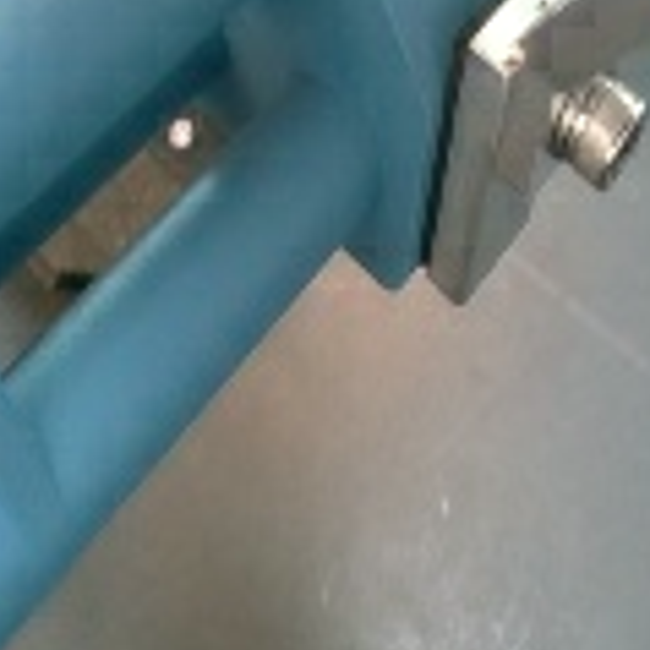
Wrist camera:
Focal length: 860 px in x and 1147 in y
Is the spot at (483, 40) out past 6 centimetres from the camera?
Yes

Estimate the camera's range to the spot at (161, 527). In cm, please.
26.6 centimetres

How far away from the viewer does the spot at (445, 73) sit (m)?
0.127 metres

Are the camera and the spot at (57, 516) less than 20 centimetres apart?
Yes

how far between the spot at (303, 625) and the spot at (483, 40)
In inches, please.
6.7 inches

